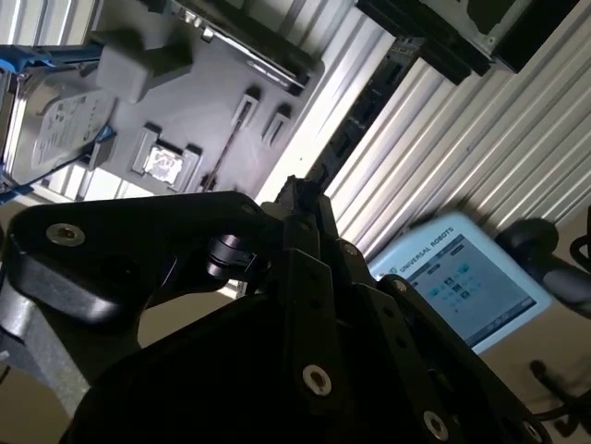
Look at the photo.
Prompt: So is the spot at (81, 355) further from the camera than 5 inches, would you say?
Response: no

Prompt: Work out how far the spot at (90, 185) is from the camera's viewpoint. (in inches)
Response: 16.7 inches

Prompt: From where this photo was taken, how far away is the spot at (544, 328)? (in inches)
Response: 63.7 inches

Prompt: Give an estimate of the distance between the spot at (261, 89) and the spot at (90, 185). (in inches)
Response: 9.1 inches

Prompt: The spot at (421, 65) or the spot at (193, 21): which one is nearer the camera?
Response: the spot at (193, 21)

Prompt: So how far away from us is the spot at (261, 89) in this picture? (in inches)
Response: 14.5 inches

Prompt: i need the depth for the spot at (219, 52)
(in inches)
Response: 13.8 inches

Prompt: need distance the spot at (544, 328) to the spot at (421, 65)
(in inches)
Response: 67.7 inches

